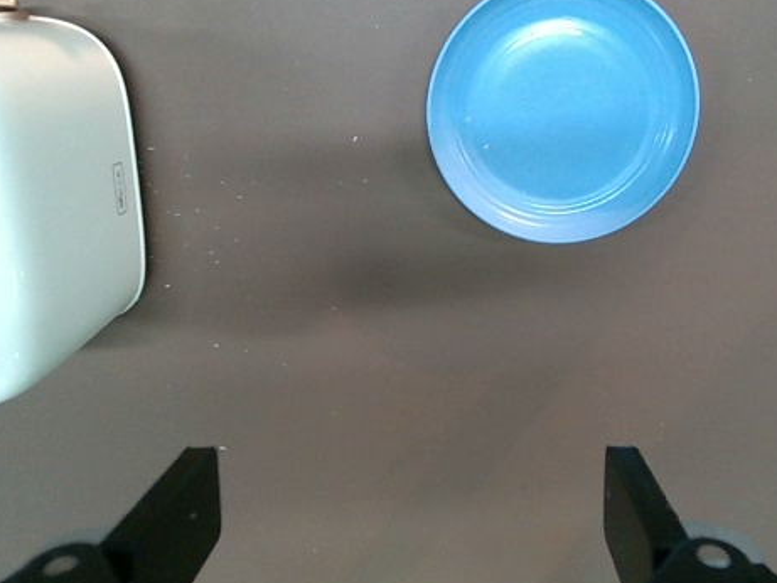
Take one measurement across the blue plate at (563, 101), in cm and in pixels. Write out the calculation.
Physical size ≈ 19.8 cm
Opposite edges: (428, 106), (698, 106)
Apparent size = 698 − 428 = 270 px
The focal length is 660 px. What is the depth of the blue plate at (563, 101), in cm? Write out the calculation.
Distance from the camera = focal length × physical size ÷ apparent size = 660 × 19.8 ÷ 270 = 48.4 cm
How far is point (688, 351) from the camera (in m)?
0.56
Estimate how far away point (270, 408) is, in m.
0.56
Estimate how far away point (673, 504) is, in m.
0.60
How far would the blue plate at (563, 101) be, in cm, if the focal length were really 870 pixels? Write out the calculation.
Distance from the camera = focal length × physical size ÷ apparent size = 870 × 19.8 ÷ 270 = 63.8 cm
